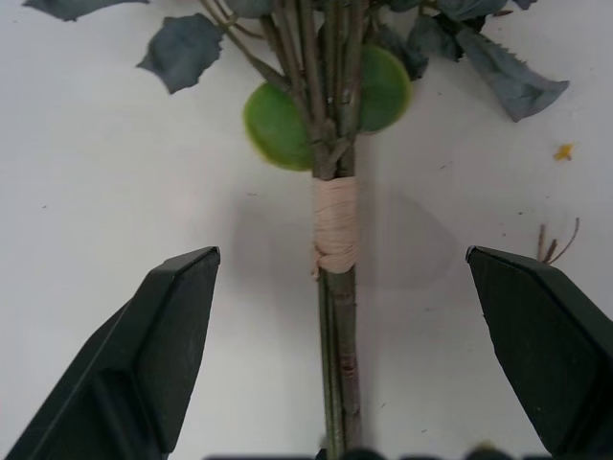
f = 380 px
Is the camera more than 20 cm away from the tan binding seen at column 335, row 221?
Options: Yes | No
No
